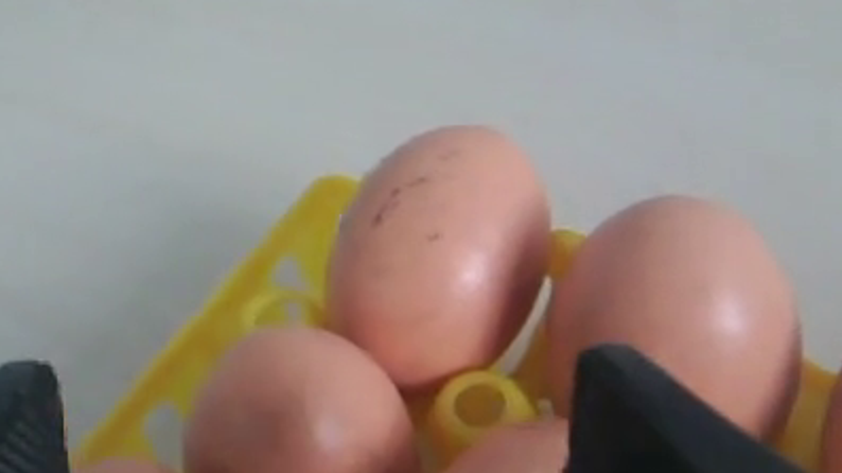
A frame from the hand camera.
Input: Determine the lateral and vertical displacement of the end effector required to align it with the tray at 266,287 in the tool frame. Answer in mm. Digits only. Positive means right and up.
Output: -9, -44
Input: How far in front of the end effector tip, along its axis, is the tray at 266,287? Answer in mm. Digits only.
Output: 115
